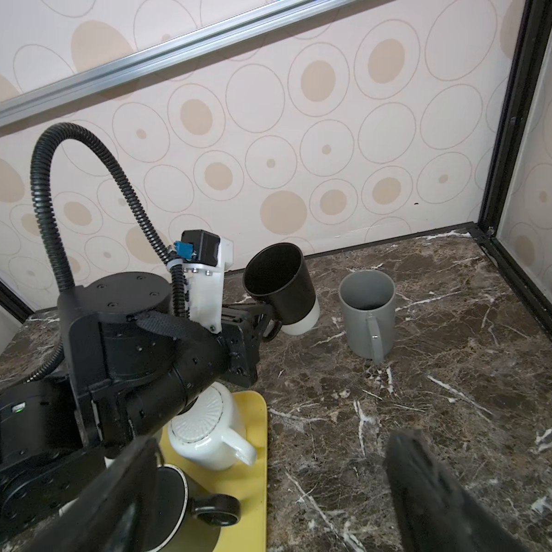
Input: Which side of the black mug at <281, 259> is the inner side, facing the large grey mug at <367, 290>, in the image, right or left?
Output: right
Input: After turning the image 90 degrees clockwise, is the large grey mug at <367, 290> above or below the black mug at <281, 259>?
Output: below
